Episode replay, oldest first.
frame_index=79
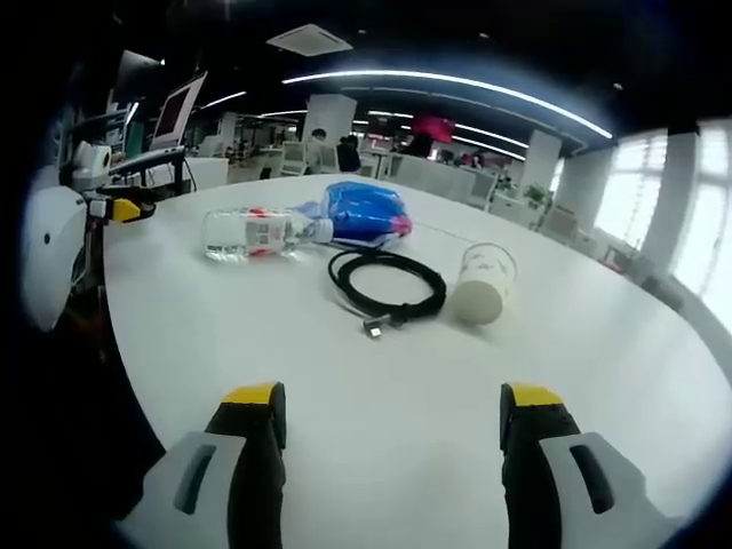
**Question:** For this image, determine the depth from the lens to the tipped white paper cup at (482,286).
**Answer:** 0.219 meters

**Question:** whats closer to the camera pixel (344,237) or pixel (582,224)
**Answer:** pixel (344,237)

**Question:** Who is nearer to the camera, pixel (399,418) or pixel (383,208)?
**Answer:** pixel (399,418)

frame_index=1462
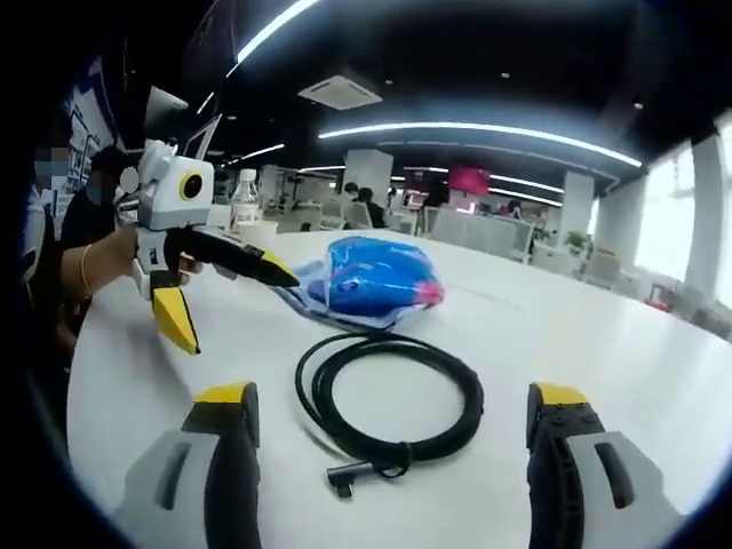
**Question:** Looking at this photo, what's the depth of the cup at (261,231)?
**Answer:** 0.337 meters

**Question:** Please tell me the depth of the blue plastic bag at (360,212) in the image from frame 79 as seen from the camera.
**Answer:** 0.354 meters

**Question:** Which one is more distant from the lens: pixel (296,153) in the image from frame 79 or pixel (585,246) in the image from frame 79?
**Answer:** pixel (296,153) in the image from frame 79

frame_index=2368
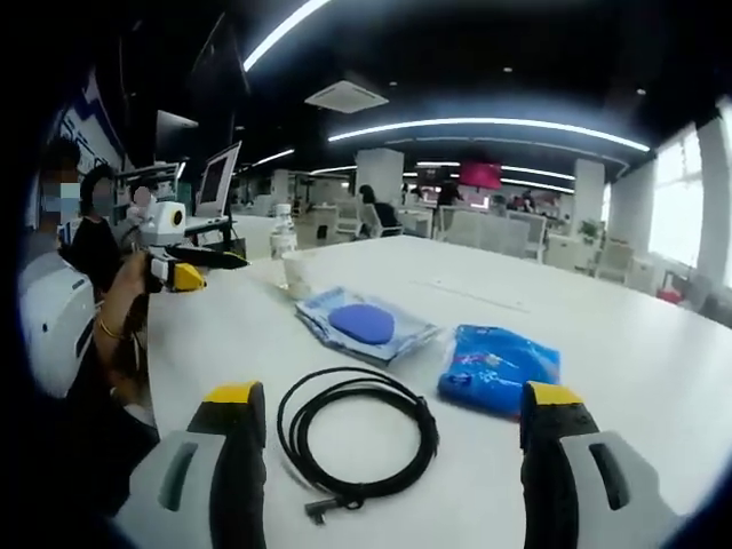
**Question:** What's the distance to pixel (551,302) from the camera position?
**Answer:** 0.569 meters

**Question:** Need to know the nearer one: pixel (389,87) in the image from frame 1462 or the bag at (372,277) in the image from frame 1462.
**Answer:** the bag at (372,277) in the image from frame 1462

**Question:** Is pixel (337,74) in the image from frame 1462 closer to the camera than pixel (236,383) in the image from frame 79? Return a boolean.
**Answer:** false

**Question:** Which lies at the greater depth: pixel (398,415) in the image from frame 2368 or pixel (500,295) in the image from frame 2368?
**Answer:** pixel (500,295) in the image from frame 2368

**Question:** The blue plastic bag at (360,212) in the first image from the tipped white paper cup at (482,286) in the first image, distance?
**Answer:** 0.216 meters

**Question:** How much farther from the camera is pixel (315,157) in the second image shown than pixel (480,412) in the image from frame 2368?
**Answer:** 4.244 meters

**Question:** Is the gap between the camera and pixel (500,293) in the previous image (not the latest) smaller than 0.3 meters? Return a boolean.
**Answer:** false

